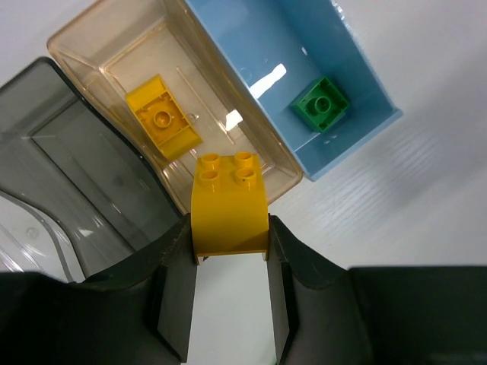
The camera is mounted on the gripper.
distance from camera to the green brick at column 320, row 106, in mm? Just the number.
242
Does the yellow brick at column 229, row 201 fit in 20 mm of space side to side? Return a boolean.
false
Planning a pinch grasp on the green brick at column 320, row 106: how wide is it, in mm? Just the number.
35
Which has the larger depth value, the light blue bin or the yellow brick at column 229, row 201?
light blue bin
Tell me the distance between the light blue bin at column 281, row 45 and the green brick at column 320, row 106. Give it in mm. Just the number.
59
